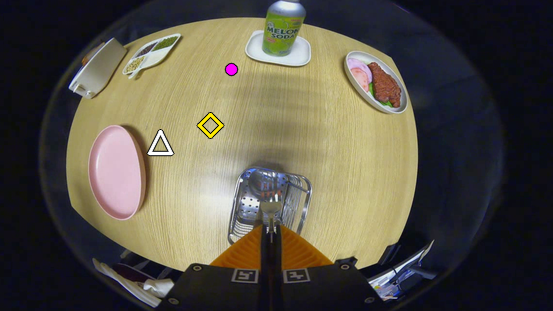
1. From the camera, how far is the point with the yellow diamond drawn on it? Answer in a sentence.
The point with the yellow diamond drawn on it is at a depth of 24.1 cm.
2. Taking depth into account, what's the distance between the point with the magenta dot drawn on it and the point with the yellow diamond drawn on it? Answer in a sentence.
Going straight from the point with the magenta dot drawn on it to the point with the yellow diamond drawn on it covers 13.6 cm.
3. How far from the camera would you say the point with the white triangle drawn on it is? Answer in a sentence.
The depth of the point with the white triangle drawn on it is 22.4 cm.
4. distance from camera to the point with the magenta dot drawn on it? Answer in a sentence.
Looking through the camera, the point with the magenta dot drawn on it is about 25.5 cm away.
